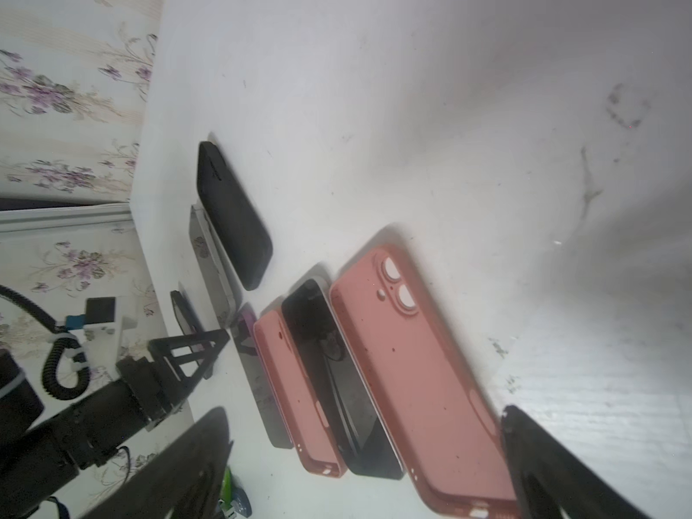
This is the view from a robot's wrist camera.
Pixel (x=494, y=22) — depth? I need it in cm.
11.5 cm.
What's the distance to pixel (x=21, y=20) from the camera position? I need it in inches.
14.6 in.
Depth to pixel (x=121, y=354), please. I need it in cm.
33.2 cm.
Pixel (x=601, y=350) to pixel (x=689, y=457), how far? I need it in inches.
1.6 in.
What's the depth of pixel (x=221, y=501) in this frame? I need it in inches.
20.7 in.
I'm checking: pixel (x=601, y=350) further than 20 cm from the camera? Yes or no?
No.
